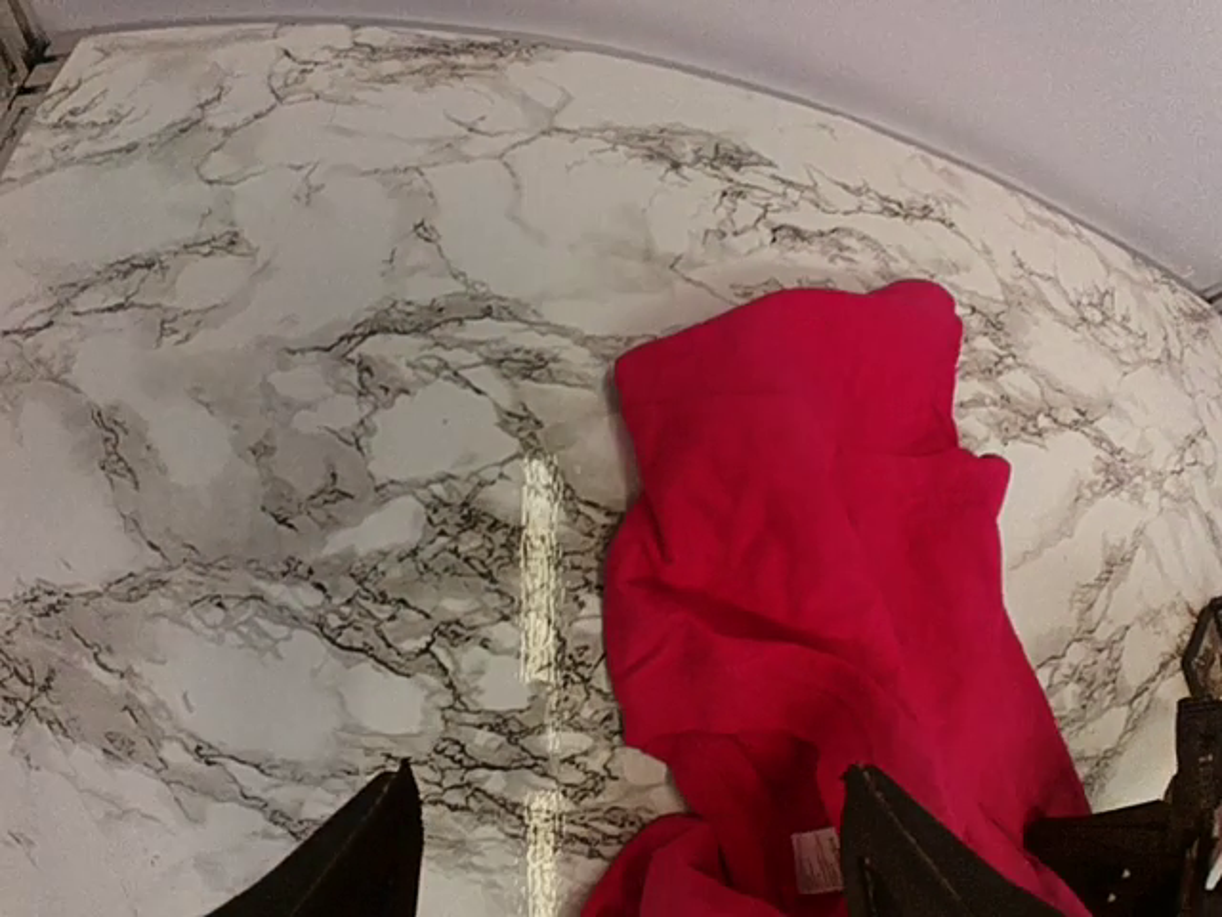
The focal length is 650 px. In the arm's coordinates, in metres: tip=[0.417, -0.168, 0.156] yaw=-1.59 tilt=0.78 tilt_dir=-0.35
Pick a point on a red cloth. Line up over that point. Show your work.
Red cloth: at (808, 625)
Going straight down, the gripper lands at: (513, 725)
Offset right in the image ≈ 0.106 m
Offset up in the image ≈ 0.035 m
Image right, in the arm's axes = (cos(yaw), sin(yaw)) = (cos(-1.59), sin(-1.59)) = (-0.019, -1.000)
Image up, in the arm's axes = (-sin(yaw), cos(yaw)) = (1.000, -0.019)
Move = offset right * image right + offset up * image up = 0.106 * (-0.019, -1.000) + 0.035 * (1.000, -0.019) = (0.033, -0.107) m
Target = tip + move = (0.417, -0.168) + (0.033, -0.107) = (0.450, -0.275) m
Distance to move = sqrt(0.033^2 + (-0.107)^2) = 0.112 m
Lined up to begin with (within 0.02 m)? 0.112 >= 0.02, so no
